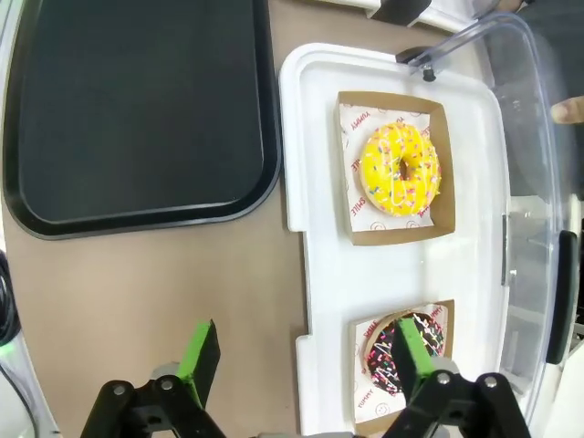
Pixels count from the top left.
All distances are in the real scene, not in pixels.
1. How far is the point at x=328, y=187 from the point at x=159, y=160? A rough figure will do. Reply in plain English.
The real-world distance between the point at x=328, y=187 and the point at x=159, y=160 is approximately 16 cm.
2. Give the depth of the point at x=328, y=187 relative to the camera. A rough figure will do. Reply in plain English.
Looking through the camera, the point at x=328, y=187 is about 30 cm away.
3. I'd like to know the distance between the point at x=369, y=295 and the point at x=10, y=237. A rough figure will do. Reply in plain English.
The actual distance between the point at x=369, y=295 and the point at x=10, y=237 is close to 36 cm.
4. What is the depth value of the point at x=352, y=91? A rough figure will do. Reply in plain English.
The point at x=352, y=91 has a depth from the camera of 29 cm.
